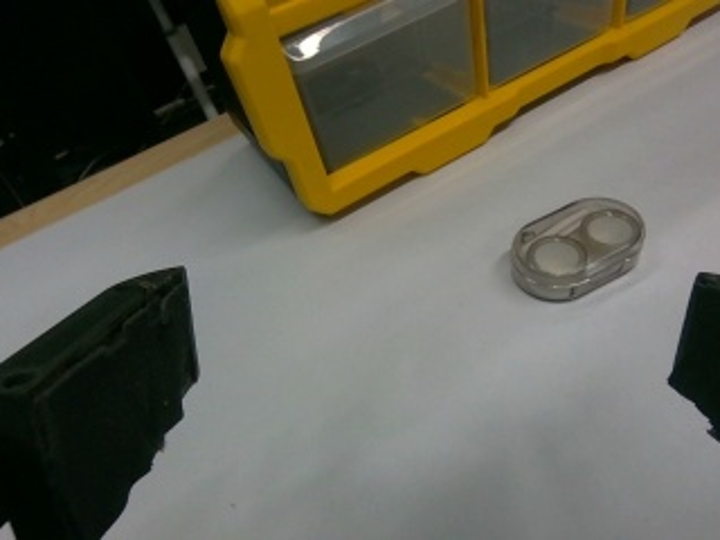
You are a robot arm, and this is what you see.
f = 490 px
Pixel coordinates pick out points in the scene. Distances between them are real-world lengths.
the spot at (487, 93) to the spot at (248, 381) straight line:
22.6 cm
closer to camera (the spot at (595, 266) vs the spot at (658, 514)):
the spot at (658, 514)
the spot at (460, 455) camera depth:
18.4 cm
the spot at (487, 93) depth (from camera):
30.8 cm
camera-to-spot at (219, 410) distance:
22.4 cm
the spot at (248, 381) distance to camera:
23.1 cm
